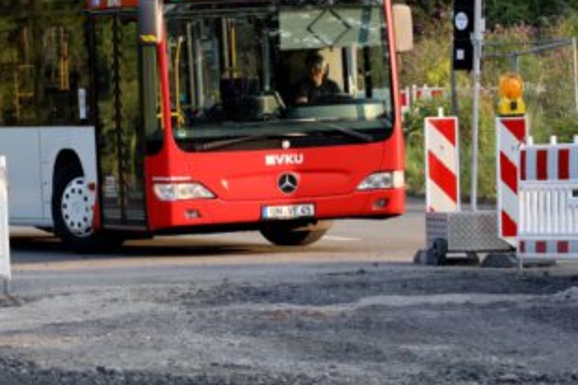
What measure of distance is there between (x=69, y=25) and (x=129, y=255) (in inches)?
107

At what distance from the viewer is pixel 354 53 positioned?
88.6 feet

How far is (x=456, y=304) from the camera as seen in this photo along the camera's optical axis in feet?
63.1

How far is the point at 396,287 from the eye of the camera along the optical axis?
2075 centimetres

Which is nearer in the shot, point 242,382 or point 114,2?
point 242,382

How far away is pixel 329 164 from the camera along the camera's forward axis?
26.5m

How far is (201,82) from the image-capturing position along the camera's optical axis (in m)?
26.6

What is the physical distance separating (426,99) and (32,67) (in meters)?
16.7

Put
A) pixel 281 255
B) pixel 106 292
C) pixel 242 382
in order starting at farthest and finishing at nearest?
pixel 281 255 → pixel 106 292 → pixel 242 382

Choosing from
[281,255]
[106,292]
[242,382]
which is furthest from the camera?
[281,255]

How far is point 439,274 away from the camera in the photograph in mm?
22145

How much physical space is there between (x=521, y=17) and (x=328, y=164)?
135 ft

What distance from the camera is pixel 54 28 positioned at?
93.3ft

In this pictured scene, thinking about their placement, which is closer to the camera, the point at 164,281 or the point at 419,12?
the point at 164,281

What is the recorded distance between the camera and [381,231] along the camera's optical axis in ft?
97.8

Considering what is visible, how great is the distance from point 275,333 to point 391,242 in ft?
34.0

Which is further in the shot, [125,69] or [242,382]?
[125,69]

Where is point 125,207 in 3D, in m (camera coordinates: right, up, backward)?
(-1.65, -0.15, -26.85)

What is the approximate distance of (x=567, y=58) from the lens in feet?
153

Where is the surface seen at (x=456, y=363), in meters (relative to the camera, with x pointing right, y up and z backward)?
(0.96, -0.98, -15.26)

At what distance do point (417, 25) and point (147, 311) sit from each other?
4460 centimetres

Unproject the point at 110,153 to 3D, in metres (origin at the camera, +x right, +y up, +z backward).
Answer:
(-1.83, 0.40, -27.18)

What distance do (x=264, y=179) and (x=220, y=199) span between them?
1.62 feet
